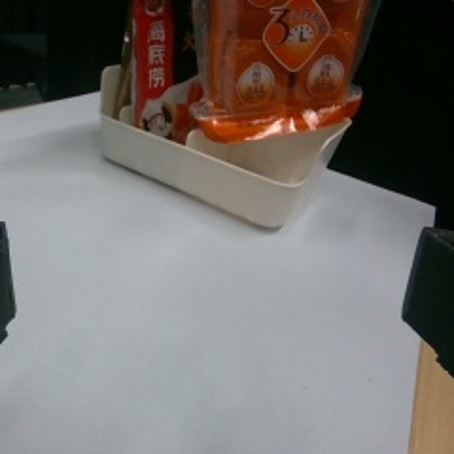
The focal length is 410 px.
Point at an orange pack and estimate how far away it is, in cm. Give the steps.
Pixel: (280, 46)
Opposite edges: (199, 70), (352, 70)
Size in pixels = 352 - 199 = 153 px
Actual size ≈ 13.0 cm
Distance = focal length × actual size / size in pixels = 410 × 13.0 / 153 = 34.8 cm
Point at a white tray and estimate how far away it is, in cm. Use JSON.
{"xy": [252, 176], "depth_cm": 35.6}
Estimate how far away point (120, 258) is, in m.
0.311
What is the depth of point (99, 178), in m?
0.413
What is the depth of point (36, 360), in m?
0.224
